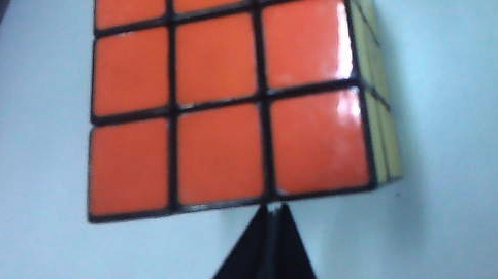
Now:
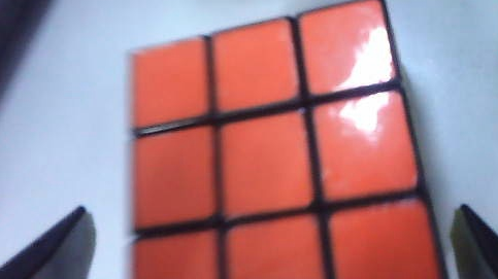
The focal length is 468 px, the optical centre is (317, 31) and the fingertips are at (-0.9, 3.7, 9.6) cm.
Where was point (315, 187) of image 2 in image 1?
[260, 80]
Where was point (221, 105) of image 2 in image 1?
[177, 8]
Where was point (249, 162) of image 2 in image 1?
[200, 58]
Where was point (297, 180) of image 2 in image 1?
[244, 74]
